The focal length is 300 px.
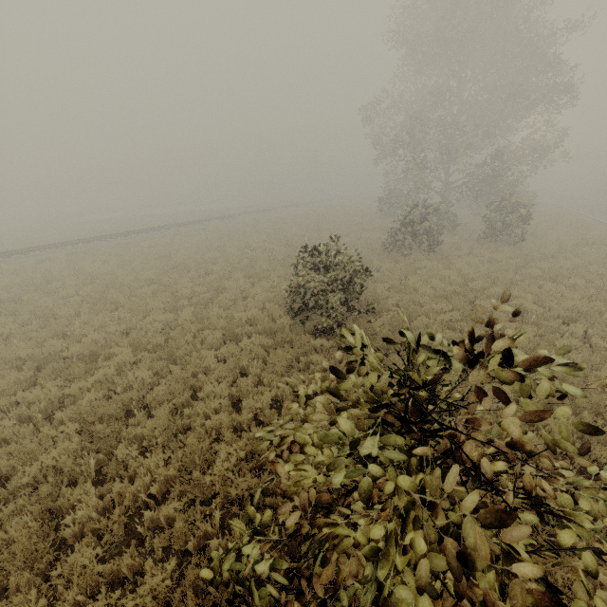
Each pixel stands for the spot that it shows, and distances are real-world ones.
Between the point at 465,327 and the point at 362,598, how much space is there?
9188 mm

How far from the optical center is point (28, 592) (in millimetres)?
3773

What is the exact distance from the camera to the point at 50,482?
16.3 feet

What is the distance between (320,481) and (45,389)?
7.96m

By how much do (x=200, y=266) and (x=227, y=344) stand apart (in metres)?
9.45

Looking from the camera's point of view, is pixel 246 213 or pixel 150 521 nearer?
pixel 150 521

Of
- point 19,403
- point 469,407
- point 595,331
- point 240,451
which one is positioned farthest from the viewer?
point 595,331

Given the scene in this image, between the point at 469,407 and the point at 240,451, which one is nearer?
the point at 469,407

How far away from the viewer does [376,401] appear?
2.23 meters

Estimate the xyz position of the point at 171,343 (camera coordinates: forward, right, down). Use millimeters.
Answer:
(8602, -3750, 1142)

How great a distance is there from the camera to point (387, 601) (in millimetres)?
1364

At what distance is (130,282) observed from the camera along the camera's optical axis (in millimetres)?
14992

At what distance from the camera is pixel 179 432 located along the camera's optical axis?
640cm

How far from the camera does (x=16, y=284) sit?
15328 millimetres

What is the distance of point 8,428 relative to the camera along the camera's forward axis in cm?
618

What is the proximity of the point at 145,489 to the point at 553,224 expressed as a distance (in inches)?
1198

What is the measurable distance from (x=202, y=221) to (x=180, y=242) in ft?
37.0

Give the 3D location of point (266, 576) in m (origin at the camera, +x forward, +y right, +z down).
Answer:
(2.22, -0.27, 2.00)

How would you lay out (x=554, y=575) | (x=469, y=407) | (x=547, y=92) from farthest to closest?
1. (x=547, y=92)
2. (x=554, y=575)
3. (x=469, y=407)

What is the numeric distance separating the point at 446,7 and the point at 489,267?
20064 mm

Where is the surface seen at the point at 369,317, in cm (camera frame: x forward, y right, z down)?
(1052, 228, 48)

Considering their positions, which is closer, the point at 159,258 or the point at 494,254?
the point at 494,254
